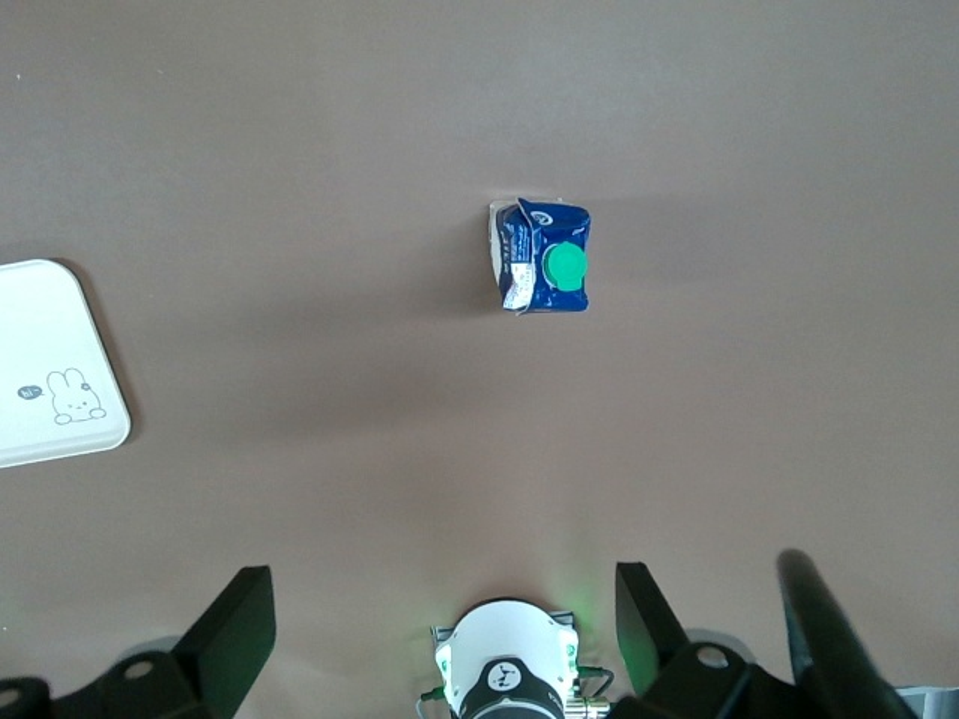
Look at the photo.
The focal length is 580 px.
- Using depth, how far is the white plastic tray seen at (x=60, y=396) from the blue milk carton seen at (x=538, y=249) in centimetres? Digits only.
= 57.9
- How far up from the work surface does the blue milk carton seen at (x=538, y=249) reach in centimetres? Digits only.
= 20.4
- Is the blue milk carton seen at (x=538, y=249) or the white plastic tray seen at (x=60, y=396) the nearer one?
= blue milk carton
